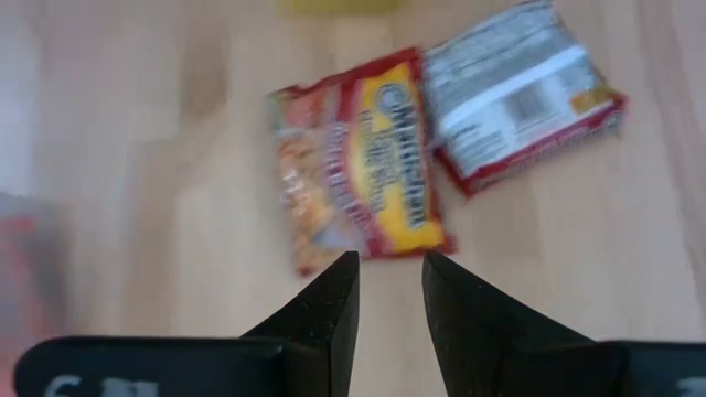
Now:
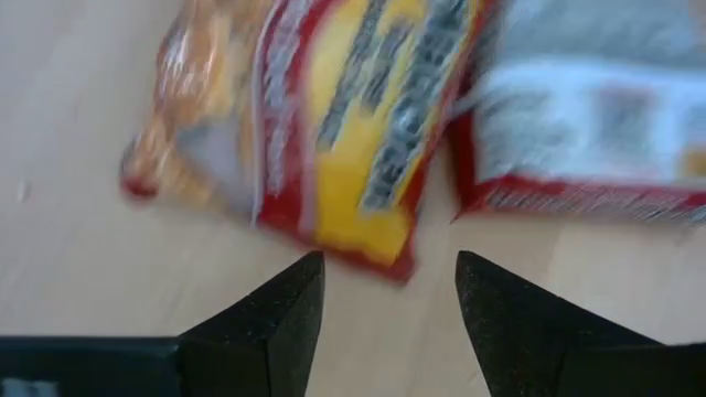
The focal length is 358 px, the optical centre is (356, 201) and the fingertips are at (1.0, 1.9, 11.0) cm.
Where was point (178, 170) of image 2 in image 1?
[320, 254]
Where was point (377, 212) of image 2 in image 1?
[419, 225]
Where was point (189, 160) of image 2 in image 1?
[324, 247]
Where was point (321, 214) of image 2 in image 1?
[392, 240]
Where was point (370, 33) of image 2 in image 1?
[372, 146]
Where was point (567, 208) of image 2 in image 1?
[525, 164]
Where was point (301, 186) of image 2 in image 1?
[379, 234]
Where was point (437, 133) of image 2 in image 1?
[430, 166]
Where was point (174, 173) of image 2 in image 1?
[319, 257]
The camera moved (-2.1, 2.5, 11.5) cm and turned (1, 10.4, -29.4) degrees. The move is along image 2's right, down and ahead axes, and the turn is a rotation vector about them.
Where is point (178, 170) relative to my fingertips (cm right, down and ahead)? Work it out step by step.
Match in image 1: (320, 254)
Lens distortion: small
Corrected for the turn = (320, 254) rotated by (-1, -10.4, 29.4) degrees = (231, 220)
Shift in x = 231 − 178 = 53 px
Pixels from centre = 231 − 356 = -125 px
Depth = (focal length × move right − pixels from centre × move ahead) / shift = (358 × (-2.1) − (-125) × 11.5) / 53 = (-751.8 − (-1437.5)) / 53 = 685.7 / 53 = 12.9 cm
Right of the camera = (x − centre x) × depth / focal length = (178 − 356) × 12.9 / 358 = -6.4 cm
Down from the camera = (y − centre y) × depth / focal length = (170 − 201) × 12.9 / 358 = -1.1 cm
Offset = (right, down, depth) − fingertips = (-6.4, -1.1, 12.9) − (1.0, 1.9, 11.0) = (-7.4, -3.0, 1.9) cm
Is that point where the fingertips would close? no
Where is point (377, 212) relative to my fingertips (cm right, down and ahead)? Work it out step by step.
Match in image 1: (419, 225)
Lens distortion: small
Corrected for the turn = (419, 225) rotated by (-1, -10.4, 29.4) degrees = (335, 242)
Shift in x = 335 − 377 = -42 px
Pixels from centre = 335 − 356 = -21 px
Depth = (focal length × move right − pixels from centre × move ahead) / shift = (358 × (-2.1) − (-21) × 11.5) / (-42) = (-751.8 − (-241.5)) / (-42) = -510.3 / (-42) = 12.2 cm
Right of the camera = (x − centre x) × depth / focal length = (377 − 356) × 12.2 / 358 = 0.7 cm
Down from the camera = (y − centre y) × depth / focal length = (212 − 201) × 12.2 / 358 = 0.4 cm
Offset = (right, down, depth) − fingertips = (0.7, 0.4, 12.2) − (1.0, 1.9, 11.0) = (-0.3, -1.5, 1.2) cm
Is that point where the fingertips would close? no
